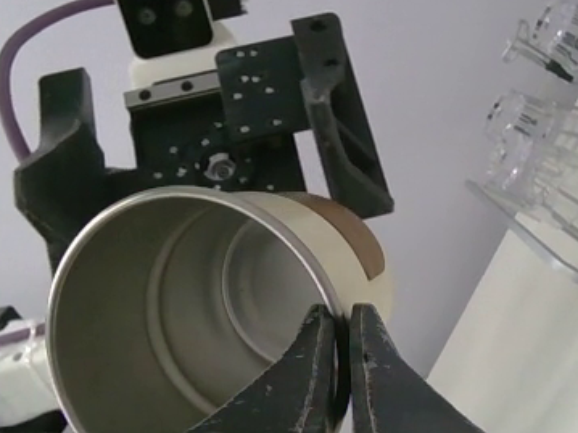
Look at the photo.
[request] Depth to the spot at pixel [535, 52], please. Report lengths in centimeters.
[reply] 61.7 cm.
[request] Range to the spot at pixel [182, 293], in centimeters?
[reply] 18.9 cm.
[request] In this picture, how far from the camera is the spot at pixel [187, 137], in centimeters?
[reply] 30.9 cm.
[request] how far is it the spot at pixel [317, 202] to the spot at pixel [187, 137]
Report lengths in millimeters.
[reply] 133 mm.
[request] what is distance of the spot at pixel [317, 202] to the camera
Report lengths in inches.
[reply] 7.6 in.
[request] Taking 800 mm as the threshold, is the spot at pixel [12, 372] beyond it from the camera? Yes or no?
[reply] No.
